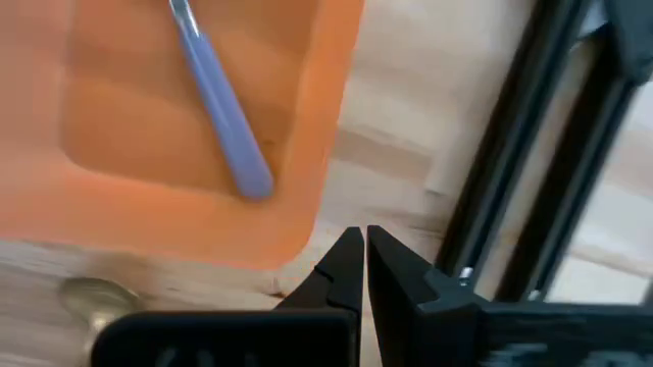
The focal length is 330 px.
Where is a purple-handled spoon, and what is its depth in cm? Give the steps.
Location: (220, 102)
Opposite edges: (204, 104), (233, 92)
Span in pixels = √((233 - 204)² + (104 - 92)²) = 31 px
True span ≈ 1.6 cm
Distance from the camera = focal length · true span / span in pixels = 330 · 1.6 / 31 = 17.0 cm
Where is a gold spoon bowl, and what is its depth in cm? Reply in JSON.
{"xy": [97, 299], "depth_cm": 16.9}
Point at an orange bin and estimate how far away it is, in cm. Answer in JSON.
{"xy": [153, 121], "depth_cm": 16.1}
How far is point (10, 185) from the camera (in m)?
0.153
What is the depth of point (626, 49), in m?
0.184
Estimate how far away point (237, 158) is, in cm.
16.7
